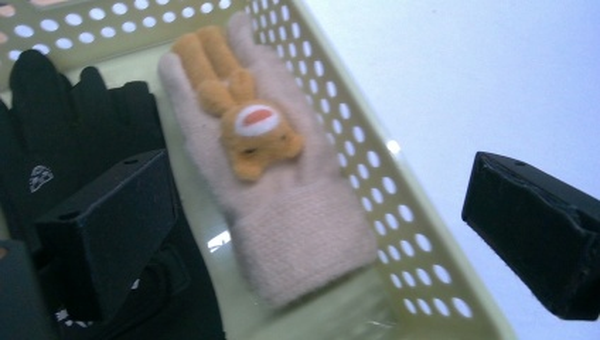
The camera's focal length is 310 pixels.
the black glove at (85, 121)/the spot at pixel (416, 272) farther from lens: the black glove at (85, 121)
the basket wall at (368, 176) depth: 16.5 centimeters
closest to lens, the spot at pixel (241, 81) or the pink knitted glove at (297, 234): the pink knitted glove at (297, 234)
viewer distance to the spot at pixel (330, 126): 18.5 centimeters
